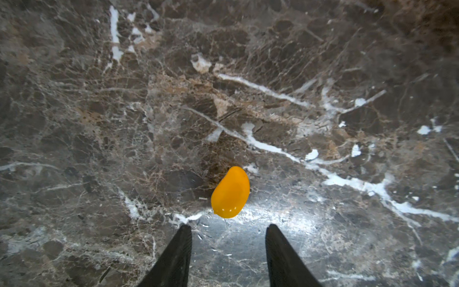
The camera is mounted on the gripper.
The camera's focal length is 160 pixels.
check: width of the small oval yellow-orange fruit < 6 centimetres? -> Yes.
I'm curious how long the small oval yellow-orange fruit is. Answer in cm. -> I'd put the small oval yellow-orange fruit at 3.6 centimetres.
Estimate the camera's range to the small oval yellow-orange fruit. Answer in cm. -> 12.0 centimetres from the camera.
